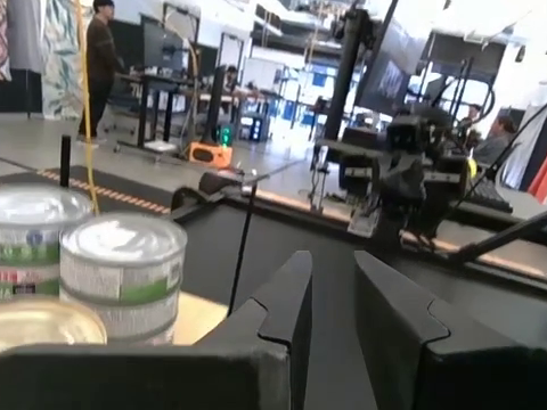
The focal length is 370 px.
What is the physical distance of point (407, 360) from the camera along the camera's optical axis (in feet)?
0.20

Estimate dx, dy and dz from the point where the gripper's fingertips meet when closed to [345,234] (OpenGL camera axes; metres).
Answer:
(0.135, -0.040, -0.653)

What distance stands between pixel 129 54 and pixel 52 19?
1.94m

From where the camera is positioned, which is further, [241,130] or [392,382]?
[241,130]

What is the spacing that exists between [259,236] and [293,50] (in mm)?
5022

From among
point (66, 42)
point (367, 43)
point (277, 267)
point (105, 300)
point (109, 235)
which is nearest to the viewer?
point (105, 300)

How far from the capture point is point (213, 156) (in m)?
4.62

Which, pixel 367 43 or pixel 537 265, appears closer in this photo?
pixel 537 265

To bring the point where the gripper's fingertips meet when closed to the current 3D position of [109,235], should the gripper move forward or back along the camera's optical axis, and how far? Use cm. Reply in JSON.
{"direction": "forward", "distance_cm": 16.1}

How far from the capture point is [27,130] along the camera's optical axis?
4678 mm

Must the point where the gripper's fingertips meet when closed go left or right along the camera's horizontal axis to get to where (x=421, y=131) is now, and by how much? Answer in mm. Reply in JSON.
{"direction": "right", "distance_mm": 204}

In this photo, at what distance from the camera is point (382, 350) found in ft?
0.24

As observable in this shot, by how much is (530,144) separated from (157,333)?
5.75 metres

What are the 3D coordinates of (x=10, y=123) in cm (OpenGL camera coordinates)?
(-337.4, 104.8, -491.0)

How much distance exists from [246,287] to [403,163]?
0.926 ft

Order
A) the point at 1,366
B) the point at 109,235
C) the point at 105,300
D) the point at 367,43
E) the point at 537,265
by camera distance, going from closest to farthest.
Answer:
the point at 1,366, the point at 105,300, the point at 109,235, the point at 537,265, the point at 367,43

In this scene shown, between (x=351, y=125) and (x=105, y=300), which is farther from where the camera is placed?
(x=351, y=125)

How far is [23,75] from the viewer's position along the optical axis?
5093mm

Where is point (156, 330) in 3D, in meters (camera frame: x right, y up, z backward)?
(-0.085, -0.092, -0.272)

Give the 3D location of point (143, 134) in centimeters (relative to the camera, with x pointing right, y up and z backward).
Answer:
(-161.6, 87.1, -468.7)

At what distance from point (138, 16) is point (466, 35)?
13.924 feet

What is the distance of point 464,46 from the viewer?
4674 mm

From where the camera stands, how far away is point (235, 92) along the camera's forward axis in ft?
16.46

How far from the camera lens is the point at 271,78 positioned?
517.9cm

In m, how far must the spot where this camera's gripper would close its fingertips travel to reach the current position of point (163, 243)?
0.19

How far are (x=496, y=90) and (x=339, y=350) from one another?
5387mm

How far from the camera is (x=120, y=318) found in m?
0.25
